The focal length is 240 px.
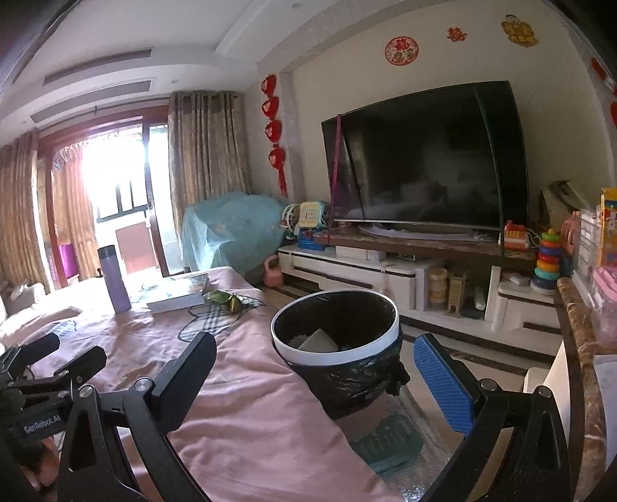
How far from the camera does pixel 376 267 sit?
3.990 ft

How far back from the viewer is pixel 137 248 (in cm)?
306.2

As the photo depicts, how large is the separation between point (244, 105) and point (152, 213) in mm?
1756

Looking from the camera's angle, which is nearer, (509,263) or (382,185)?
(509,263)

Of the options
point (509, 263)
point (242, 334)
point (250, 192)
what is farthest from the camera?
point (250, 192)

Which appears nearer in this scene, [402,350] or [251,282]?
[402,350]

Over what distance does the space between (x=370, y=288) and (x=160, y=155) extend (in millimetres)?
2639

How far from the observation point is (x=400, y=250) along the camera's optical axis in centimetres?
109.8

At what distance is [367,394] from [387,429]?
176mm

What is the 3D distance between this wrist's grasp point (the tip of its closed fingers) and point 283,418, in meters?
0.152

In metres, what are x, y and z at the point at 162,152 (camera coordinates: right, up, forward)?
(-1.754, 1.305, 2.119)

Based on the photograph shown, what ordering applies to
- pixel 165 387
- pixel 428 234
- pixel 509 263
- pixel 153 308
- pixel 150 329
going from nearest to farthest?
pixel 165 387, pixel 150 329, pixel 153 308, pixel 509 263, pixel 428 234

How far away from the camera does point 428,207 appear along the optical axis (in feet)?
3.672

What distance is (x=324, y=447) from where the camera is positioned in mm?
177

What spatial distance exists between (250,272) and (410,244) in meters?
1.290

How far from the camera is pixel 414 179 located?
113.4 centimetres

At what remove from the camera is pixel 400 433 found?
1.146ft

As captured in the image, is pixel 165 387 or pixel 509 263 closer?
pixel 165 387

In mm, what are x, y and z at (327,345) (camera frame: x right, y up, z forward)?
(24, -129, 369)

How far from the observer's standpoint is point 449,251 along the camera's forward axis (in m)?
0.904

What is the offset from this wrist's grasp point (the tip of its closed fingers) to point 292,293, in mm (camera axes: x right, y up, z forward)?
(-157, -179, 1672)

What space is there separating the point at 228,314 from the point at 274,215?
1589 millimetres

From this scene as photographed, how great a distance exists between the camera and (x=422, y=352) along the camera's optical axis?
99mm

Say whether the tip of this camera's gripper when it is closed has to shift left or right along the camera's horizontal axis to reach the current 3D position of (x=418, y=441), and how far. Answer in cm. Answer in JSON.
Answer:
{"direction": "right", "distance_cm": 19.8}

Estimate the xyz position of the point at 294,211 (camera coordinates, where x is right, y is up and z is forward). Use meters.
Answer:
(-0.148, 0.434, 1.871)

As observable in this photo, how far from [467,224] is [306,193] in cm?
143.8

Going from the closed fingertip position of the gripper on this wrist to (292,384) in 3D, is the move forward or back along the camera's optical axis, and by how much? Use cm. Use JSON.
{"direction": "forward", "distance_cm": 13.1}
